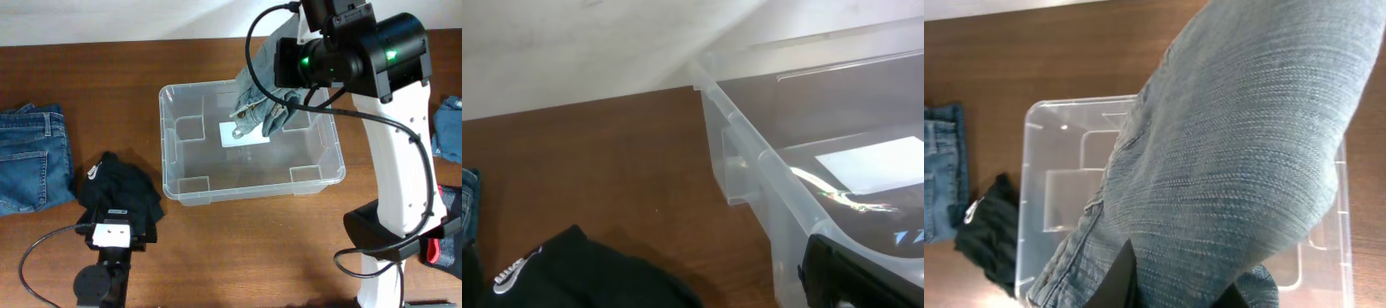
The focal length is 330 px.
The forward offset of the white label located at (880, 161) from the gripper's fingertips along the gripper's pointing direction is 240 mm.
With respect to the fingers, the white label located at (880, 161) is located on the right.
